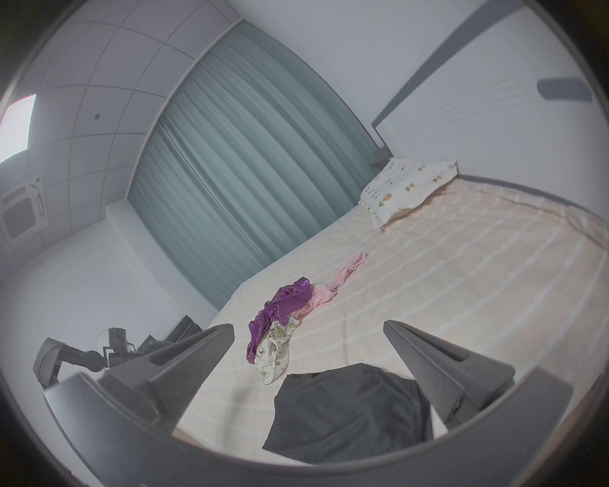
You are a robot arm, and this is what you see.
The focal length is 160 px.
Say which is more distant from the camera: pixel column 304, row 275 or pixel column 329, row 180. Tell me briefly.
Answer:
Farther: pixel column 329, row 180
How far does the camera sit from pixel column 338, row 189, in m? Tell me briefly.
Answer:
Around 1.56 metres.
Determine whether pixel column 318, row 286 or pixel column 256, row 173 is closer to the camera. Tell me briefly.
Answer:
Pixel column 318, row 286 is in front.
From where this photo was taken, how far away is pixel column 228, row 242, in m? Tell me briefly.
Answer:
It's 2.00 metres away.
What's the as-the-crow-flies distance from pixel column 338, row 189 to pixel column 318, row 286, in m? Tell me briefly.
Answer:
Approximately 1.22 metres.
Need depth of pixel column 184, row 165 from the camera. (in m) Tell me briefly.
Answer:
Somewhere near 1.66 metres.
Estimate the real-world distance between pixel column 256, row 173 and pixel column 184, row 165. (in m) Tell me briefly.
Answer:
roughly 1.03 metres
